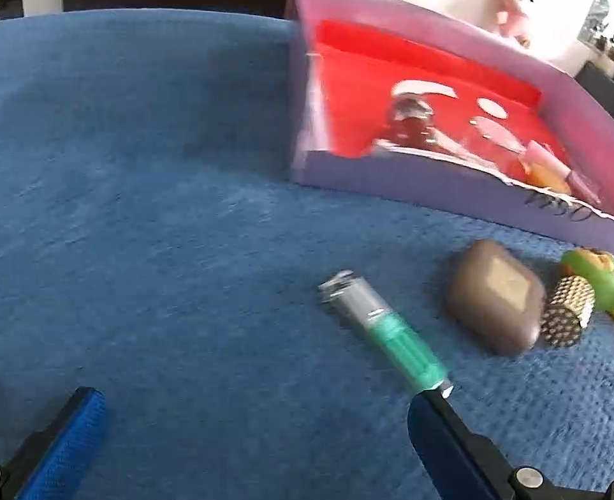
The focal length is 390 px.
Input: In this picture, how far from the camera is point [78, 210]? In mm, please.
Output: 154 mm
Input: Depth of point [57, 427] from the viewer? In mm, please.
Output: 75 mm
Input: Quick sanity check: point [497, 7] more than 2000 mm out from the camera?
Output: No
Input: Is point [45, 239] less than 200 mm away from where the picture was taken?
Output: Yes
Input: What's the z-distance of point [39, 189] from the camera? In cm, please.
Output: 15.7 cm
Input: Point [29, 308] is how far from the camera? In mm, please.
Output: 119 mm
